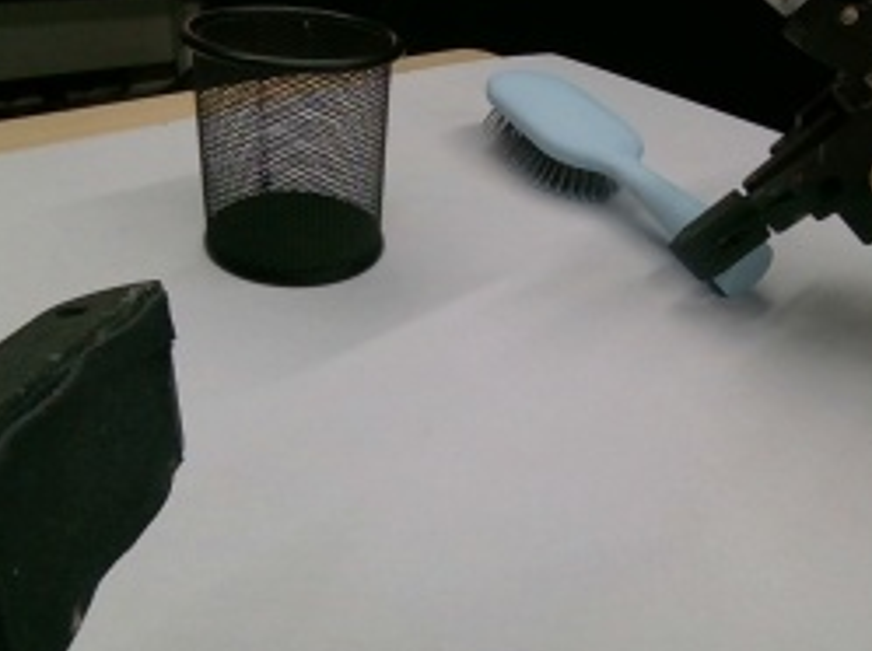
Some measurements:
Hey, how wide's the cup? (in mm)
74 millimeters
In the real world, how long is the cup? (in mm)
125 millimeters
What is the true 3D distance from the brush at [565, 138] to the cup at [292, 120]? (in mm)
187 millimeters
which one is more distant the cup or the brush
the brush
